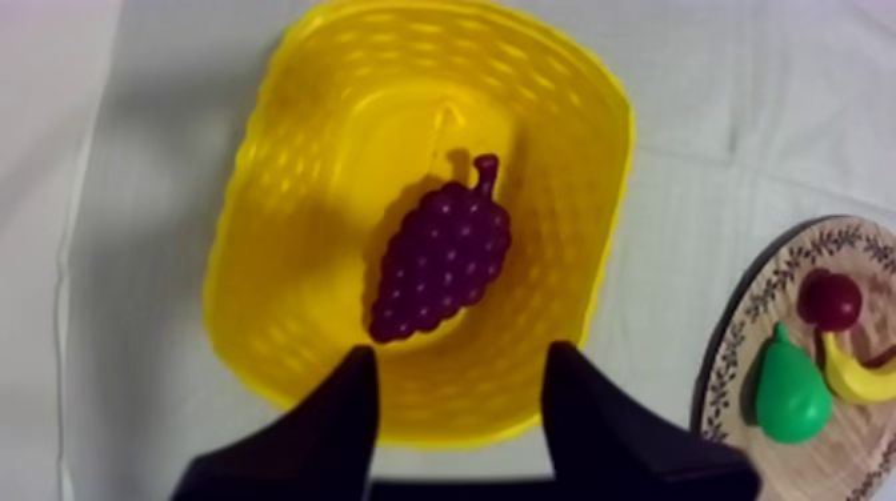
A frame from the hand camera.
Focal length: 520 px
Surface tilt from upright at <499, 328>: 25°
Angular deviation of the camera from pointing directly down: 2°
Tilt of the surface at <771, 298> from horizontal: 5°
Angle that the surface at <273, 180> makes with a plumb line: 8°
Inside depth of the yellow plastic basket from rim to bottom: 11.2 cm
